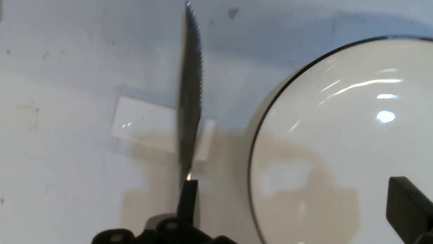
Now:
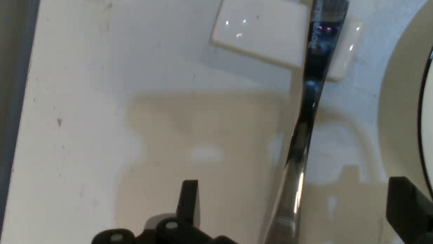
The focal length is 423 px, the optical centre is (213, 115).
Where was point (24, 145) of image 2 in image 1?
out of view
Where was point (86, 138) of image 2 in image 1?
[22, 213]
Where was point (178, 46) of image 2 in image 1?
[90, 139]
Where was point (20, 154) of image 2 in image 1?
out of view
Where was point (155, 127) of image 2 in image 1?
[75, 201]
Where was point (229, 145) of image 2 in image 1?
[131, 212]
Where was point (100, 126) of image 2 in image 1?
[33, 203]
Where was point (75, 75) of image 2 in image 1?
[12, 164]
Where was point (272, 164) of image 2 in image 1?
hidden
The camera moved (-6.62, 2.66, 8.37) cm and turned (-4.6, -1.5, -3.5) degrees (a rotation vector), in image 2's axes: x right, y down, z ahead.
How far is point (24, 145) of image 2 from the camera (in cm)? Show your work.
Match in image 1: out of view, so can't triangulate
Estimated depth ≈ 26.9 cm
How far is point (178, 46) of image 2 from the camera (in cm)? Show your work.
Match in image 1: (90, 139)
Lens distortion: small
Corrected for the turn = (90, 139) rotated by (4.6, 1.5, 3.5) degrees = (102, 98)
Shift in x = 102 - 178 = -76 px
Pixels from centre = 102 - 213 = -111 px
Depth = (focal length * move right - pixels from centre * move ahead) / shift = (423 * (-6.62) - (-111) * 8.37) / (-76) = (-2800.26 - (-929.07)) / (-76) = -1871.19 / (-76) = 24.6 cm
